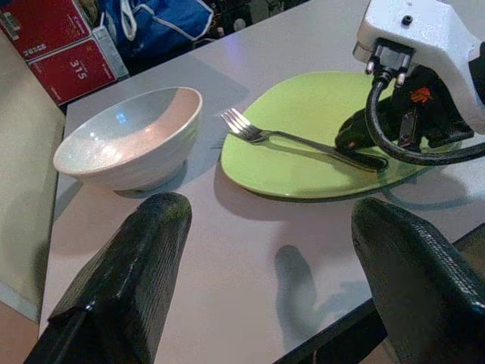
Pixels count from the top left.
If you stood in front of the camera facing into its lens, which hand would be on the side of the red cardboard box at (x=76, y=70): left or right?
A) right B) left
Answer: A
Pulling the red cardboard box at (x=76, y=70) toward the side edge of the photo it's farthest from: right or left?
A) left B) right
Answer: B
